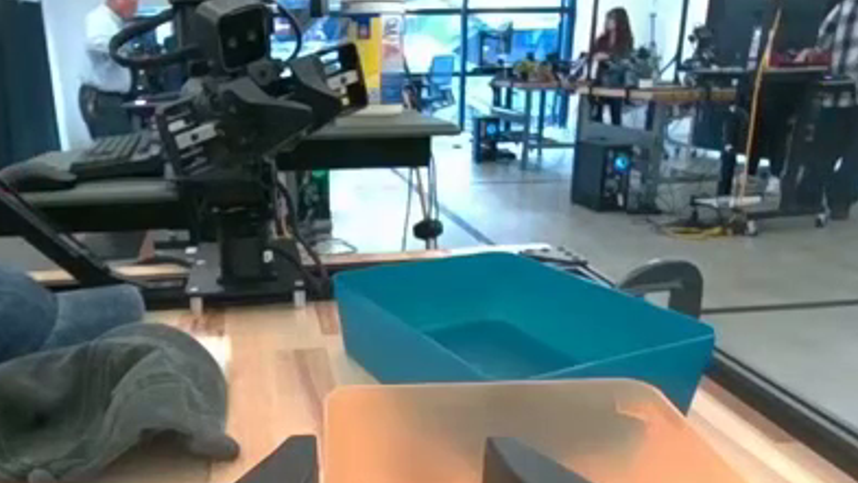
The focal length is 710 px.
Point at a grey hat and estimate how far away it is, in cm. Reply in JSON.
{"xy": [38, 418], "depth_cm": 46.4}
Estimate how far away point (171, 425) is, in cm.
42.0
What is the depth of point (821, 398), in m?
2.285
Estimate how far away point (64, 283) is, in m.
0.777
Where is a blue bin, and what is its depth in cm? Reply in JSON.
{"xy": [485, 317], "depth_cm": 68.7}
